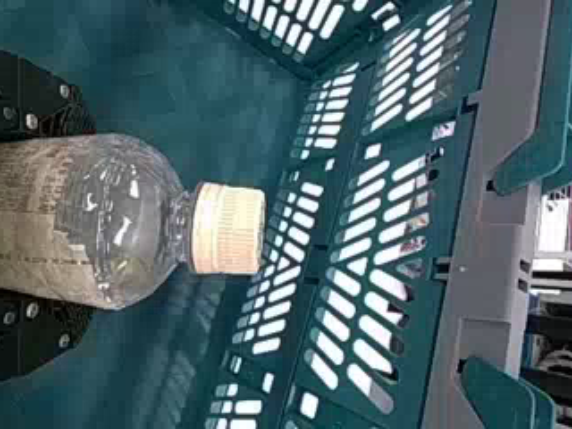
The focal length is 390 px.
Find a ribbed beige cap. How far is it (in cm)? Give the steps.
Location: (229, 229)
Opposite edges: (224, 272), (230, 187)
Size in pixels = sqrt((230 - 224)**2 + (272 - 187)**2) = 85 px
True size ~ 3.1 cm
Distance = focal length * true size / size in pixels = 390 * 3.1 / 85 = 14.2 cm
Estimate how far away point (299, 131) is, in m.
0.391
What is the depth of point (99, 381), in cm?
29.9
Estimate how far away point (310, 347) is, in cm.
24.4
